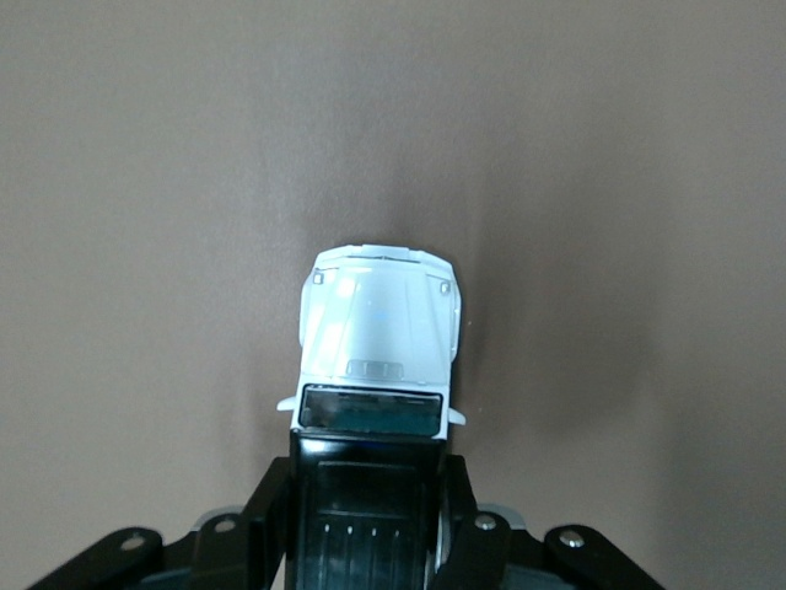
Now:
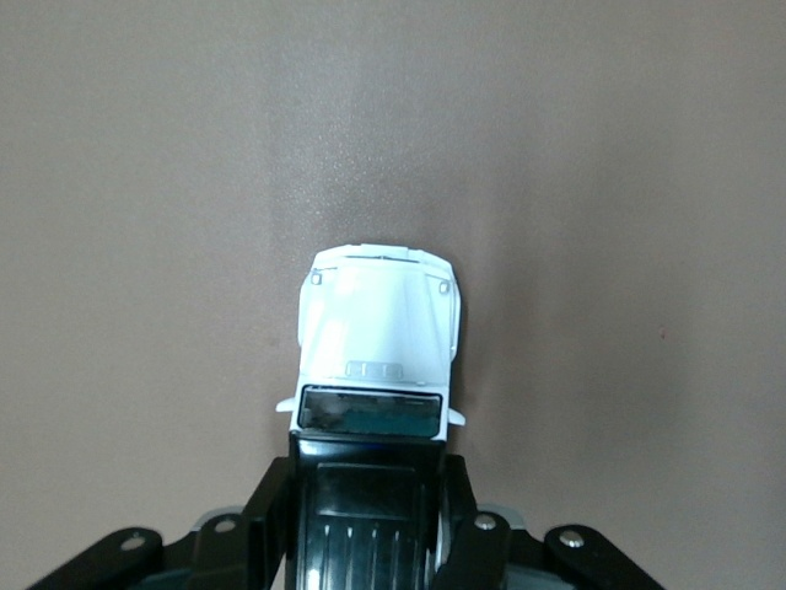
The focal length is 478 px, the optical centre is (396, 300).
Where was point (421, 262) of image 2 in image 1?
moved
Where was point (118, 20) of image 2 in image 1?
out of view
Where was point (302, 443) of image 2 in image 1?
moved
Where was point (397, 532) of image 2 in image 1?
moved
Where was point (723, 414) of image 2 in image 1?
out of view
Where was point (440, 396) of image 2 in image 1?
moved
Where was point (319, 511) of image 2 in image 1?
moved
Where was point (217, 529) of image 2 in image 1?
on the gripper
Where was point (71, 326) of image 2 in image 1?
out of view
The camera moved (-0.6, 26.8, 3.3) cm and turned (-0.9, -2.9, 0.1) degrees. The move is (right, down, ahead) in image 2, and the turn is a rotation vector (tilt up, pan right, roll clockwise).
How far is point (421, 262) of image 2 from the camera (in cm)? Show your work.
Match in image 1: it moved, so can't triangulate
Depth ≈ 15.1 cm
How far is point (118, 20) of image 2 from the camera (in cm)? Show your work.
Match in image 1: out of view, so can't triangulate
Depth ≈ 16.1 cm
